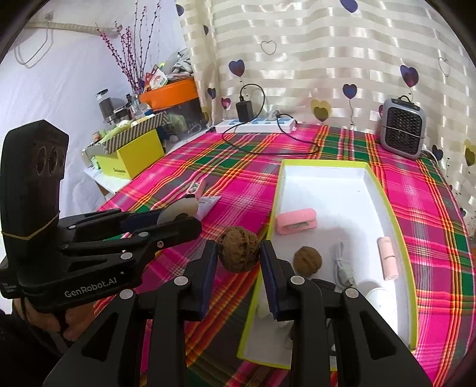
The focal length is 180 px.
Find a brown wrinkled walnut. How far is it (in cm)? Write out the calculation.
Pixel: (238, 246)
Opposite edges: (236, 226), (240, 272)
Span in the image = √((240 − 236)² + (272 − 226)²) = 46 px
Physical span ≈ 3.1 cm
Depth = focal length × physical span ÷ span in the image = 180 × 3.1 ÷ 46 = 12.1 cm
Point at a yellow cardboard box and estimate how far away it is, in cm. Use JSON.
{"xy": [137, 155], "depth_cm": 45.4}
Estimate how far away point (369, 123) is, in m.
0.392
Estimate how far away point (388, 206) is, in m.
0.169
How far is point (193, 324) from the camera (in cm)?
14.9
